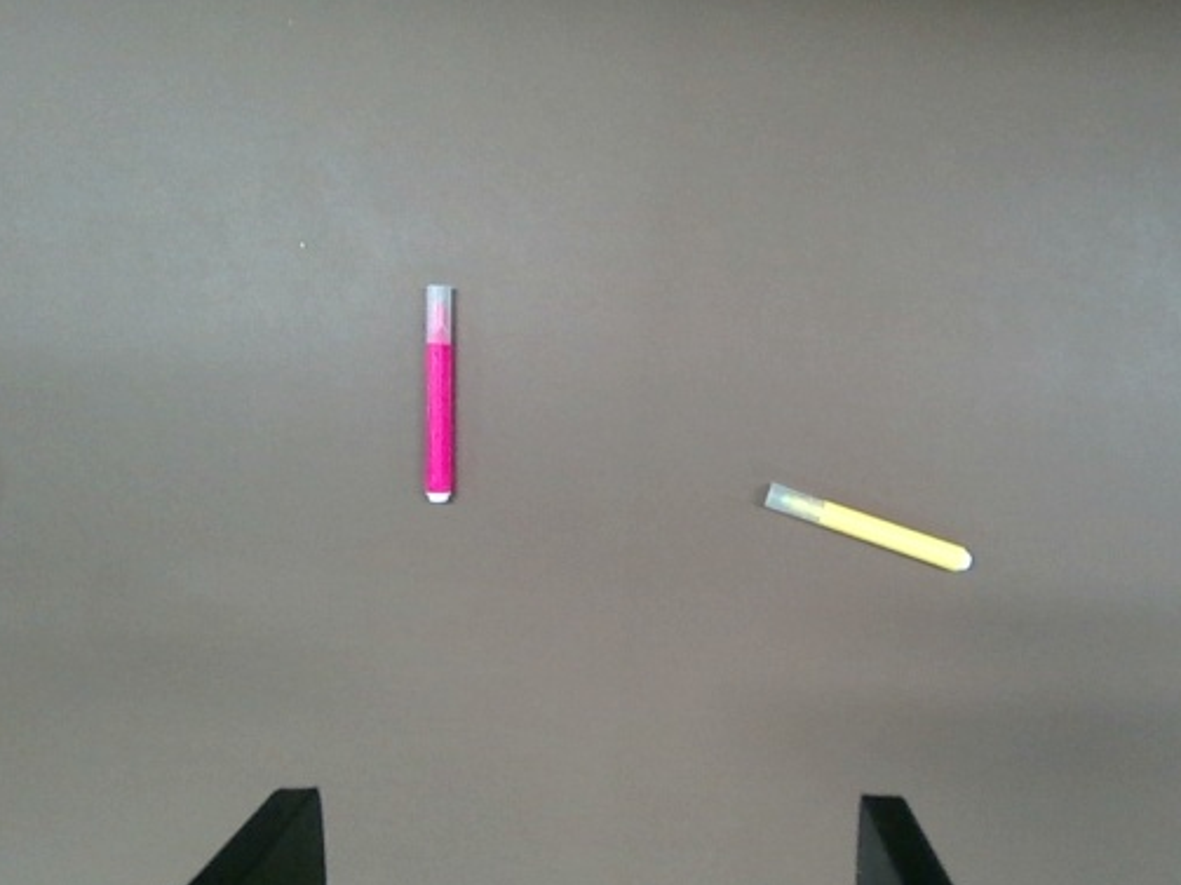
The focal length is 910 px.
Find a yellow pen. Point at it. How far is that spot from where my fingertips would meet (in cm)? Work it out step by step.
Where the fingertips would meet: pixel (601, 818), depth ~ 16.4 cm
Yellow pen: pixel (787, 501), depth ~ 56.5 cm
Forward = object depth - fingertip depth = 56.5 - 16.4 = 40.1 cm
Right of the fingertips ~ 8.9 cm
Down from the fingertips ~ -5.1 cm
Total distance = sqrt(forward**2 + right**2 + down**2) = sqrt(40.1**2 + 8.9**2 + (-5.1)**2) = 41.4 cm
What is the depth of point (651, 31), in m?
0.540
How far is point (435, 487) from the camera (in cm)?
56.5
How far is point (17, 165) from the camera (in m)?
0.560
